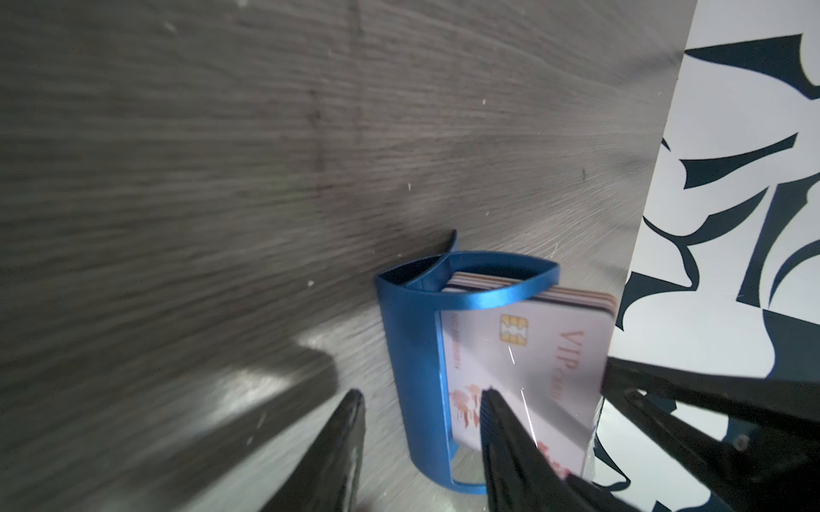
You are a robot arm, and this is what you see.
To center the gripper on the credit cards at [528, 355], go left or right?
The credit cards at [528, 355]? right.
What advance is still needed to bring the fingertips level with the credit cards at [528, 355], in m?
The credit cards at [528, 355] is 0.010 m ahead.
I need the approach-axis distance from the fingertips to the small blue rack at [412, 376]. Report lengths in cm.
Roughly 1.5 cm ahead of the tips.
